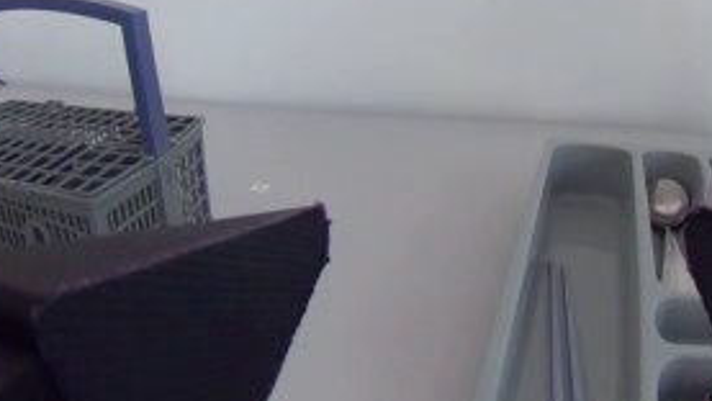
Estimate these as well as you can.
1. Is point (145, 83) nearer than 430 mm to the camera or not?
yes
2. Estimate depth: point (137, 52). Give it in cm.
I'd say 32.8 cm.
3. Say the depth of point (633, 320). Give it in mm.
Roughly 321 mm from the viewpoint.
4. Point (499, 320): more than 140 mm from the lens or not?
yes
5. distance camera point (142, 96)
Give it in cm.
I'd say 34.0 cm.
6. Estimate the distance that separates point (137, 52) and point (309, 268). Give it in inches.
That's roughly 10.8 in.
